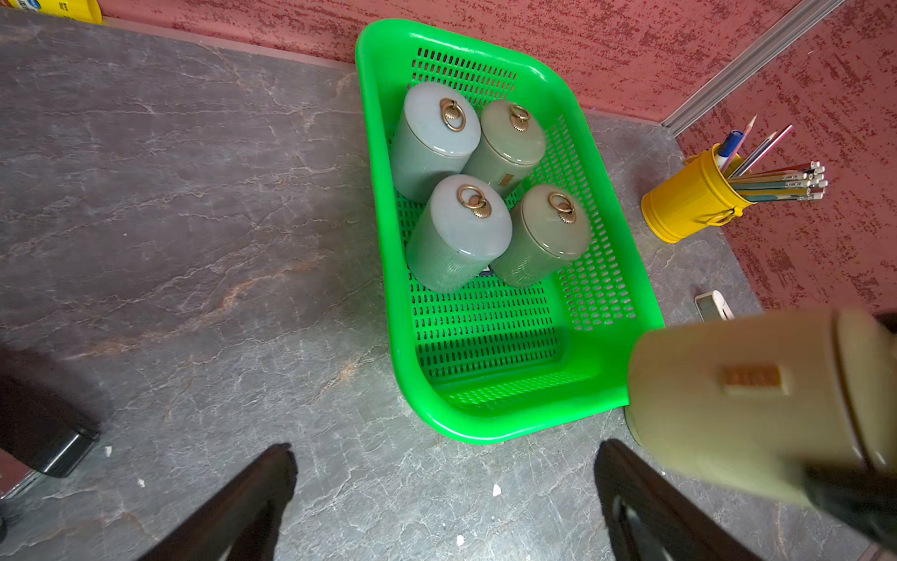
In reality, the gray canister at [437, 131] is 7.4 centimeters wide.
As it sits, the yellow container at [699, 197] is 10.4 centimeters tall.
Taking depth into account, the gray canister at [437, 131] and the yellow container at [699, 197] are 41.2 centimeters apart.
